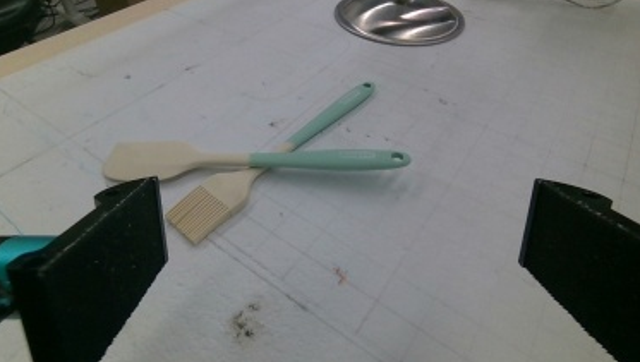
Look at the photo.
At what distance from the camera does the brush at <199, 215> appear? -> roughly 8.9 inches
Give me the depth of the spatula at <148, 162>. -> roughly 10.3 inches
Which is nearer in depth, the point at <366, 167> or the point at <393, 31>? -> the point at <366, 167>
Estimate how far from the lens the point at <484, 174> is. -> roughly 10.4 inches
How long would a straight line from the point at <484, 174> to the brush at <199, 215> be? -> roughly 7.6 inches
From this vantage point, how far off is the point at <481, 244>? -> roughly 8.8 inches
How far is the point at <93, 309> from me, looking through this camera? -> roughly 2.6 inches
